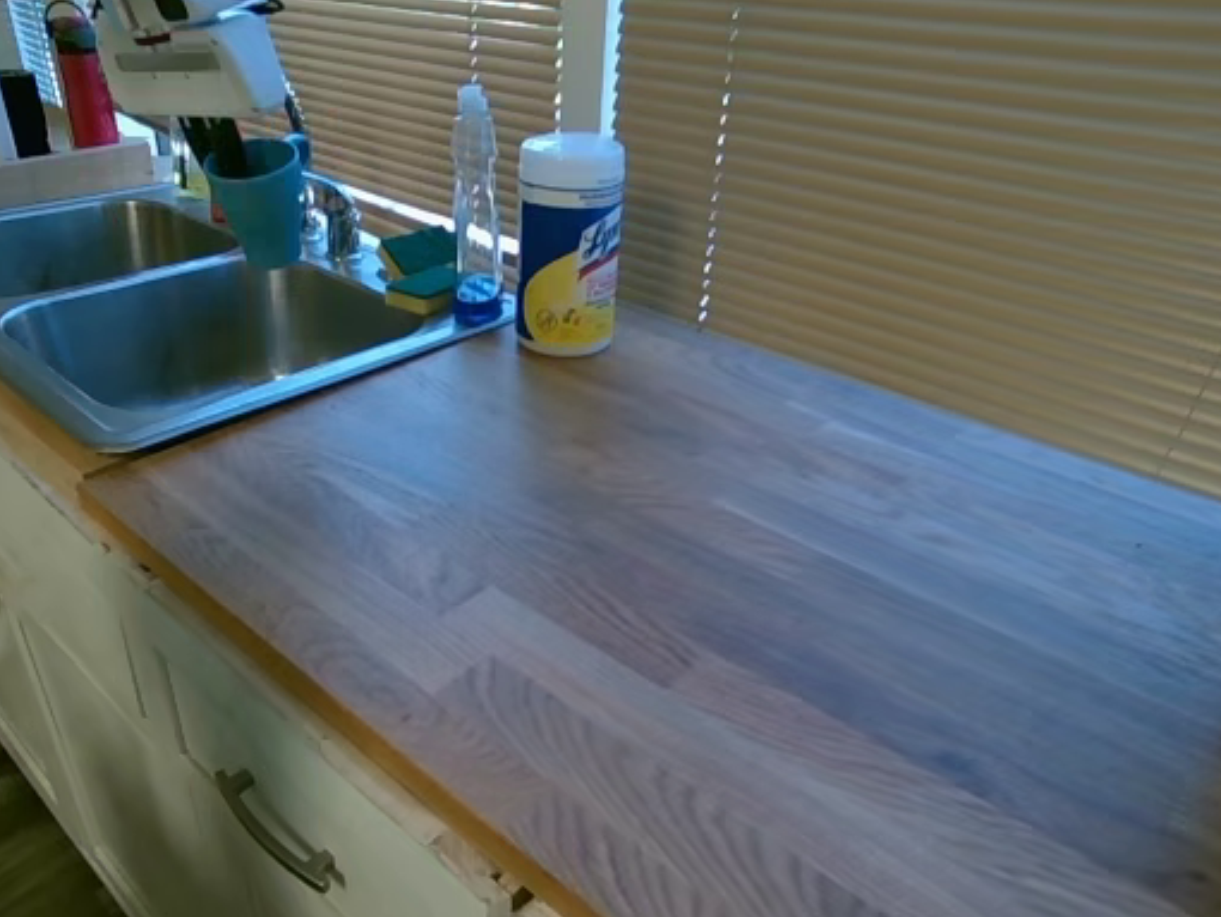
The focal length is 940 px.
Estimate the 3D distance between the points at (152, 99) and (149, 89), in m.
0.009
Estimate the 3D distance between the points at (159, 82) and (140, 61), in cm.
2.6
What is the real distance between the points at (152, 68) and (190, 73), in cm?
5.0
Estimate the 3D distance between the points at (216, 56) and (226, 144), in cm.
9.3
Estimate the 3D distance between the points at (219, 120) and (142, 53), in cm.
8.3
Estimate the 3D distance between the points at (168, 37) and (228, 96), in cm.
6.6
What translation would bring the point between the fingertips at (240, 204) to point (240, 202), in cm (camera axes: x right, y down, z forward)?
0.3, 0.1, -1.2
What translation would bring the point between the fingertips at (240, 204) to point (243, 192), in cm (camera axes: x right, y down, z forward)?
0.6, -0.7, -1.4
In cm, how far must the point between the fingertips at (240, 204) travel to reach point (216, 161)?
4.9
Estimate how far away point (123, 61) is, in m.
0.826
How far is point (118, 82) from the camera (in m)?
0.845
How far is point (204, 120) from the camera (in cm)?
82.0
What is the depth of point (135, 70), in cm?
82.1
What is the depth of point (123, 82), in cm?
84.1
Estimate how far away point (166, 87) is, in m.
0.811
